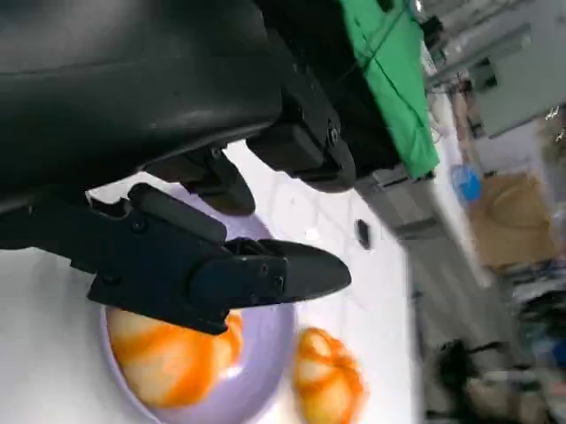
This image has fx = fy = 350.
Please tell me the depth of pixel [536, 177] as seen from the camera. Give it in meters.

roughly 1.188m

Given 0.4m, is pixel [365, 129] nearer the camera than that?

no

